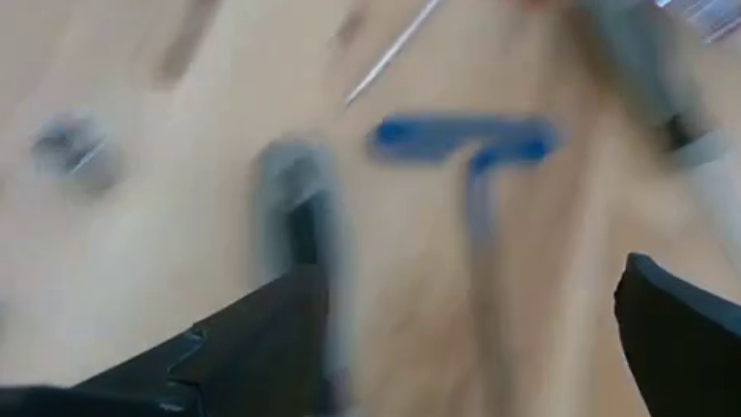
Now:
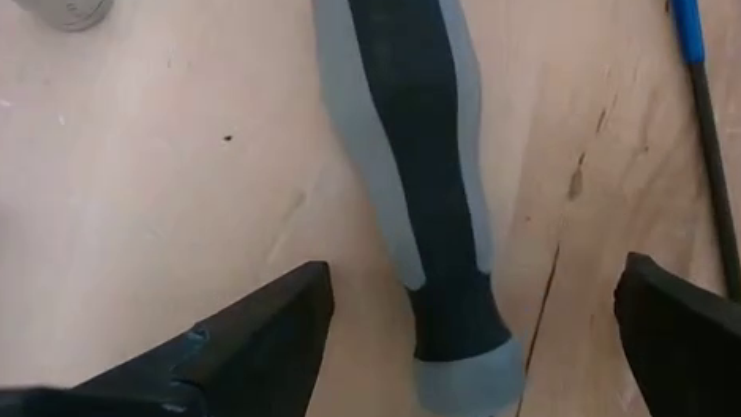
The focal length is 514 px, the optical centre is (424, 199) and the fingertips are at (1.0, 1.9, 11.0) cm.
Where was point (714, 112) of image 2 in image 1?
[492, 283]
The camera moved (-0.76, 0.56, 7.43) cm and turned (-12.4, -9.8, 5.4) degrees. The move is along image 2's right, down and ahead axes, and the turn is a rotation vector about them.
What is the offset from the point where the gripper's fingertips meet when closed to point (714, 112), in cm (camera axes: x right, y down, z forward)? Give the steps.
In image 1: (492, 283)
Lens distortion: small
Corrected for the turn = (492, 283) rotated by (12.4, 9.8, -5.4) degrees = (586, 161)
Shift in x = 586 - 714 = -128 px
Pixels from centre = 586 - 424 = 162 px
Depth = (focal length × move right - pixels from centre × move ahead) / shift = (514 × (-0.76) - 162 × 7.43) / (-128) = (-390.64 - 1203.66) / (-128) = -1594.3 / (-128) = 12.5 cm
Right of the camera = (x - centre x) × depth / focal length = (714 - 424) × 12.5 / 514 = 7.1 cm
Down from the camera = (y - centre y) × depth / focal length = (112 - 199) × 12.5 / 514 = -2.1 cm
Offset = (right, down, depth) - fingertips = (7.1, -2.1, 12.5) - (1.0, 1.9, 11.0) = (6.1, -4.0, 1.5) cm
Between the fingers? no
